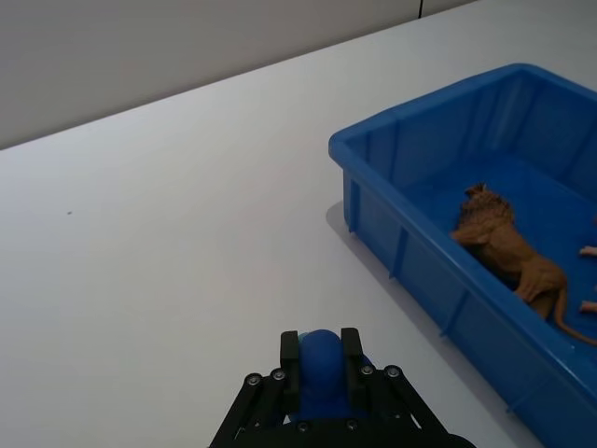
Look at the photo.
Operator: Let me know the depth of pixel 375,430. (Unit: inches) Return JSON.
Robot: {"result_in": 4.3}
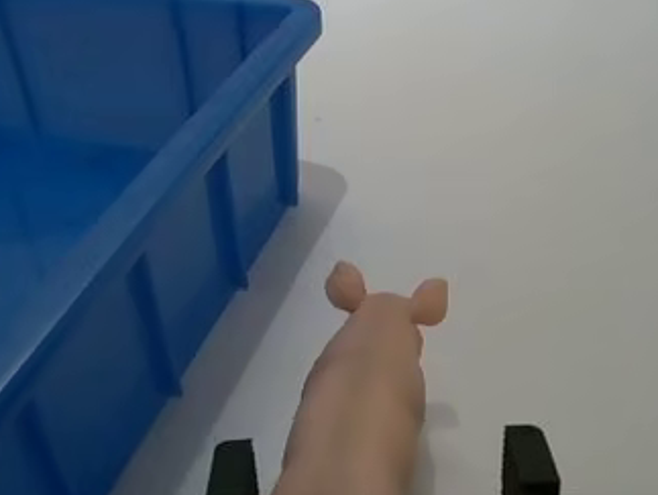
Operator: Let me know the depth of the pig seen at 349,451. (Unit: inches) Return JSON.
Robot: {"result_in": 6.2}
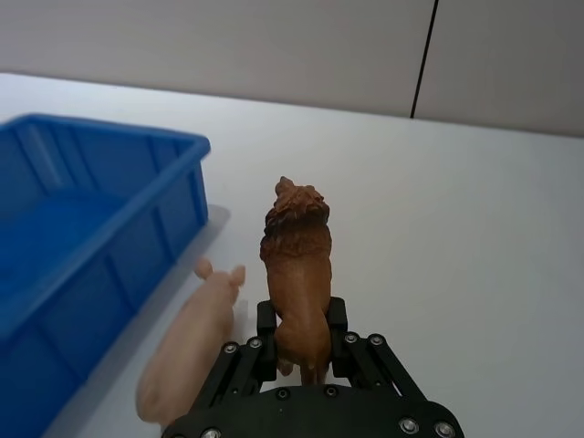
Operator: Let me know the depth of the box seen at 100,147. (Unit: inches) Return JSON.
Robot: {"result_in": 11.8}
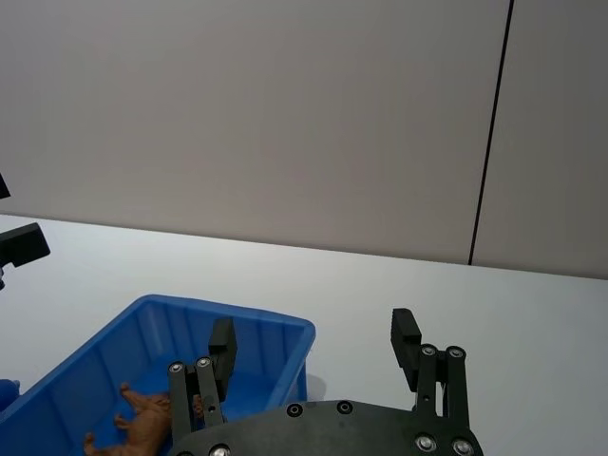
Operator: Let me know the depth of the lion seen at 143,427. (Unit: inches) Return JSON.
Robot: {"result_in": 10.9}
